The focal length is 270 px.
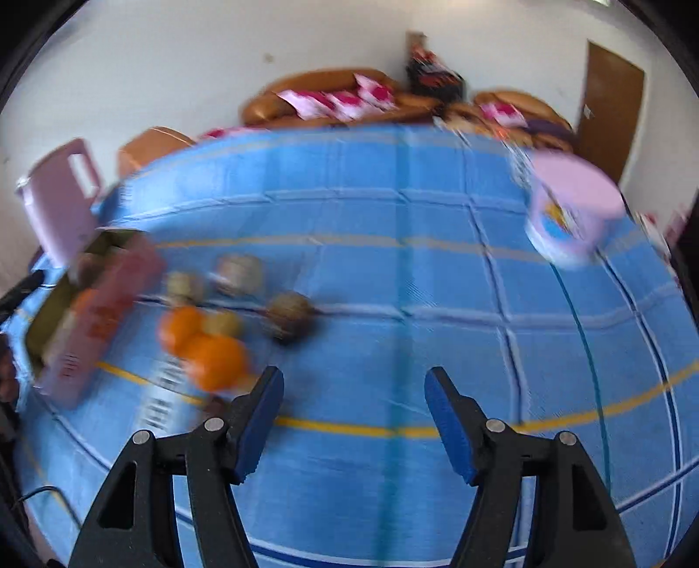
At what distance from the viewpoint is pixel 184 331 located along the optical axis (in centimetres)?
15.5

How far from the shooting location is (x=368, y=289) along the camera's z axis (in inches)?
7.82

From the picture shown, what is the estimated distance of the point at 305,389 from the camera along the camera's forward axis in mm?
153

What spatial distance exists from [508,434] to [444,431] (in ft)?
0.082

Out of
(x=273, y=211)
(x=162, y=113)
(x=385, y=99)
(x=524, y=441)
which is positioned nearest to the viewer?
(x=524, y=441)

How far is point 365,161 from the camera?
280 millimetres

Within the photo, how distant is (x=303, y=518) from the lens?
10.4 cm

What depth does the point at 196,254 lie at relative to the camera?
0.801ft

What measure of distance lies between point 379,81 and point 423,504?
353.8 centimetres

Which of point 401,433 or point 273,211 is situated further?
point 273,211

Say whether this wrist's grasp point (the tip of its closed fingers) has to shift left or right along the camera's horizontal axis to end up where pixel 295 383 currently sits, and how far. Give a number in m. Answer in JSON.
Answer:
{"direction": "left", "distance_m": 0.036}

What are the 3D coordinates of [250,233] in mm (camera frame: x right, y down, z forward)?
(-105, -69, 257)

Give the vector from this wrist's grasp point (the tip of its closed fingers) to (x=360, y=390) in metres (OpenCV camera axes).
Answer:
(0.004, 0.016, 0.021)

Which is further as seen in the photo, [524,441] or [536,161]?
[536,161]

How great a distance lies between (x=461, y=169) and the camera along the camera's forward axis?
0.875 ft

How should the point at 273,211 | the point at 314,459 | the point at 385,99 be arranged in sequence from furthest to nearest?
the point at 385,99, the point at 273,211, the point at 314,459

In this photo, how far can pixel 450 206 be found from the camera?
10.50 inches

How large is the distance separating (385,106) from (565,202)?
2.804 m

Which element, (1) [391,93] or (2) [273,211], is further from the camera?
(1) [391,93]

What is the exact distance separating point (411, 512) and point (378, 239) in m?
0.211

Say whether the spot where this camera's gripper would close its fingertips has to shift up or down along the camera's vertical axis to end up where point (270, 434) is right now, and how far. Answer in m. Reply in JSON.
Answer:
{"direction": "down", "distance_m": 0.040}

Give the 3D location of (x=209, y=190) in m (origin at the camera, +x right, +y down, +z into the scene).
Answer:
(-0.195, -0.152, 0.308)

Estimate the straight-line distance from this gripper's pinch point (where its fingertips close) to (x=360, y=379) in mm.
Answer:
27

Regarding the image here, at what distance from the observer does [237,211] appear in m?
0.288

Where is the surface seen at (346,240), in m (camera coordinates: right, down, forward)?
(-0.006, -0.054, 0.236)

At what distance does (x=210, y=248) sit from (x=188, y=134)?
7.609ft

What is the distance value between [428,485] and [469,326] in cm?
10.8
